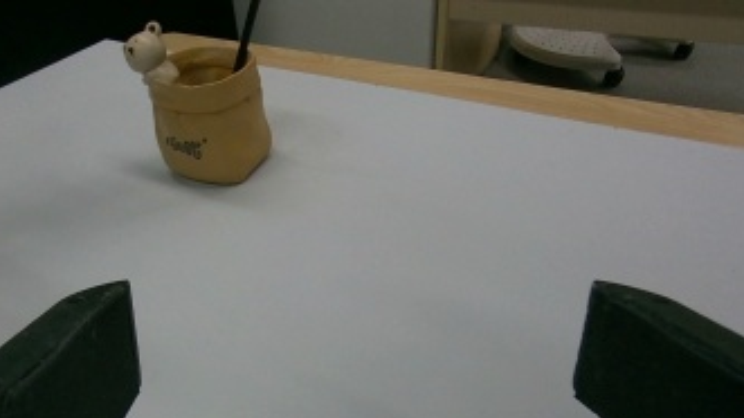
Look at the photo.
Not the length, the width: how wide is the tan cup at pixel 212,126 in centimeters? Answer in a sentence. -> The tan cup at pixel 212,126 measures 7 centimetres across.
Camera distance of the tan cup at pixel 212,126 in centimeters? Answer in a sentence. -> The tan cup at pixel 212,126 sits 33 centimetres from the camera.
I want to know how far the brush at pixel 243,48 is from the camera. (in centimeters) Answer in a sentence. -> In this image, the depth of the brush at pixel 243,48 is roughly 33 centimetres.
